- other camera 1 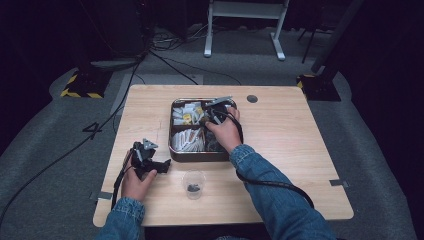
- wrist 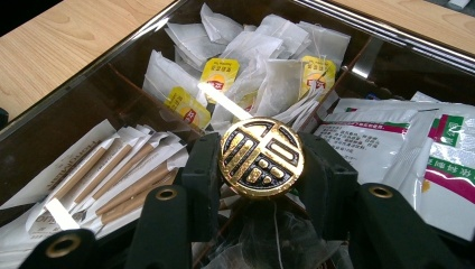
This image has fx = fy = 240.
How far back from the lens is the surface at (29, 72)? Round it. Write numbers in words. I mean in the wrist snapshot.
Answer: nine inches
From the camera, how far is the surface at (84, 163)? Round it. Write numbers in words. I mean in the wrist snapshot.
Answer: six inches
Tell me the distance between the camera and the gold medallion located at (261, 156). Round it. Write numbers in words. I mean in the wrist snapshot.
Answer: three inches
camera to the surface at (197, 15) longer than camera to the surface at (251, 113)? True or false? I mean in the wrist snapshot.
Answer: true
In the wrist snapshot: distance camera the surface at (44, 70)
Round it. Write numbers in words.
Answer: nine inches
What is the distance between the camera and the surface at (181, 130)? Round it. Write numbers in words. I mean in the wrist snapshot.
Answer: six inches
